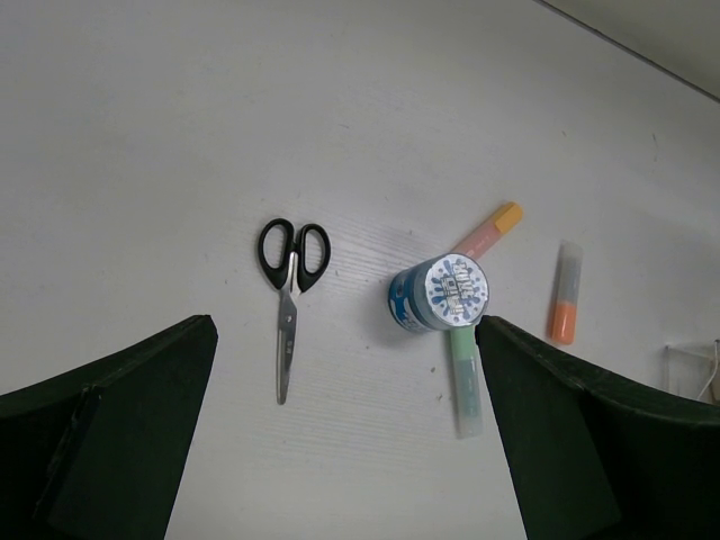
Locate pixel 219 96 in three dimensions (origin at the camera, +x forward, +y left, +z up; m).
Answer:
(0.387, 0.127, 0.159)

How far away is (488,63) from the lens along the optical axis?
511 millimetres

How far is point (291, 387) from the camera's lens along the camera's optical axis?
368mm

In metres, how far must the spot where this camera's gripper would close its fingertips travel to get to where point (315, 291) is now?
0.243

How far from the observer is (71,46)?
0.350 metres

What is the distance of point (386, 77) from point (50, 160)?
0.313 meters

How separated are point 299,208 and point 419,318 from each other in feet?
0.474

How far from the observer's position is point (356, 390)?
38.8 centimetres

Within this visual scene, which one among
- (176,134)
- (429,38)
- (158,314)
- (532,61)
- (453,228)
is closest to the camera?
(158,314)

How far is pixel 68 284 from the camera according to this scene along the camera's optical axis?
1.056 ft

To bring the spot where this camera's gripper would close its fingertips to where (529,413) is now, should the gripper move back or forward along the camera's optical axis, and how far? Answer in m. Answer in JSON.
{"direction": "back", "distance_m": 0.041}

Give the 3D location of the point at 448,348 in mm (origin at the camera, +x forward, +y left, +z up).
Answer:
(430, -83, -70)

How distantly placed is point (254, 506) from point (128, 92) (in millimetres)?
350

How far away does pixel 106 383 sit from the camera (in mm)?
87

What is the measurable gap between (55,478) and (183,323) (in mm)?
62

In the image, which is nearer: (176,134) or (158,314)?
(158,314)

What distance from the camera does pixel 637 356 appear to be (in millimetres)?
522

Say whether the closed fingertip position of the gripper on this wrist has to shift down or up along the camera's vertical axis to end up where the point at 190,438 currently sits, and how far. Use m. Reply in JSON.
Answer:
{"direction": "down", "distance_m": 0.032}

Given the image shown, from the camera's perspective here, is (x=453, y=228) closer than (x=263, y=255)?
No

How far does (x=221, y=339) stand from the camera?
0.354 metres

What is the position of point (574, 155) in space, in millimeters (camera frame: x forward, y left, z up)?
(538, -260, 148)

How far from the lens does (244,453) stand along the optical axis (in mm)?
346

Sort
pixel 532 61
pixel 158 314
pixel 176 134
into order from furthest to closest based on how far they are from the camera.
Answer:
pixel 532 61, pixel 176 134, pixel 158 314

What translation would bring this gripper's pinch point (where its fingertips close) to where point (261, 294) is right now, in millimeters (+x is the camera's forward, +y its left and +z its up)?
(222, 80, 1)

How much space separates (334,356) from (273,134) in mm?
207

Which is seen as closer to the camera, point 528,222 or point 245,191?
point 245,191

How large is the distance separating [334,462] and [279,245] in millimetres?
191
